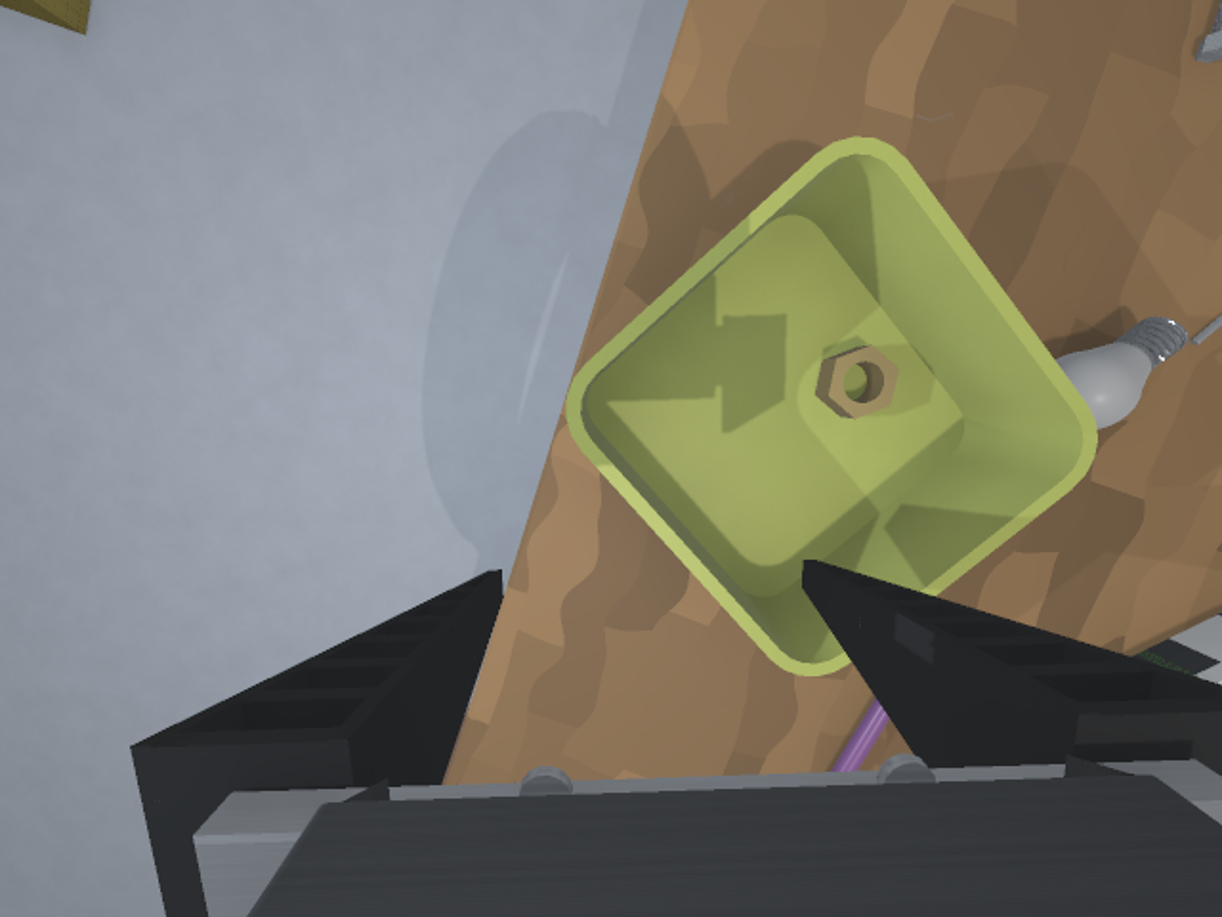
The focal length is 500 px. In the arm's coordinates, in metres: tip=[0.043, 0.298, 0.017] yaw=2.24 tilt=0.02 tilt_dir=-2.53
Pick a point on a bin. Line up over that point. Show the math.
Bin: pixel (791, 453)
Where the gripper would land: (633, 495)
Offset right in the image ≈ 0.069 m
Offset up in the image ≈ 0.017 m
Image right, in the arm's axes = (cos(yaw), sin(yaw)) = (cos(2.24), sin(2.24)) = (-0.620, 0.784)
Image up, in the arm's axes = (-sin(yaw), cos(yaw)) = (-0.784, -0.620)
Move = offset right × image right + offset up × image up = 0.069 × (-0.620, 0.784) + 0.017 × (-0.784, -0.620) = (-0.056, 0.044) m
New position = tip + move = (0.043, 0.298) + (-0.056, 0.044) = (-0.013, 0.342) m
Length of the move = √((-0.056)² + 0.044²) = 0.071 m
Already lined up (within 0.02 m)? 0.071 ≥ 0.02, so no
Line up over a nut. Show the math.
Nut: pixel (873, 388)
Where the gripper would land: (633, 495)
Offset right in the image ≈ 0.101 m
Offset up in the image ≈ 0.044 m
Image right, in the arm's axes = (cos(yaw), sin(yaw)) = (cos(2.24), sin(2.24)) = (-0.620, 0.784)
Image up, in the arm's axes = (-sin(yaw), cos(yaw)) = (-0.784, -0.620)
Move = offset right × image right + offset up × image up = 0.101 × (-0.620, 0.784) + 0.044 × (-0.784, -0.620) = (-0.097, 0.052) m
New position = tip + move = (0.043, 0.298) + (-0.097, 0.052) = (-0.054, 0.350) m
Length of the move = √((-0.097)² + 0.052²) = 0.110 m
Already lined up (within 0.02 m)? 0.110 ≥ 0.02, so no
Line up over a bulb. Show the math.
Bulb: pixel (1121, 367)
Where the gripper would land: (633, 495)
Offset right in the image ≈ 0.183 m
Offset up in the image ≈ 0.049 m
Image right, in the arm's axes = (cos(yaw), sin(yaw)) = (cos(2.24), sin(2.24)) = (-0.620, 0.784)
Image up, in the arm's axes = (-sin(yaw), cos(yaw)) = (-0.784, -0.620)
Move = offset right × image right + offset up × image up = 0.183 × (-0.620, 0.784) + 0.049 × (-0.784, -0.620) = (-0.152, 0.113) m
New position = tip + move = (0.043, 0.298) + (-0.152, 0.113) = (-0.109, 0.411) m
Length of the move = √((-0.152)² + 0.113²) = 0.189 m
Already lined up (within 0.02 m)? 0.189 ≥ 0.02, so no
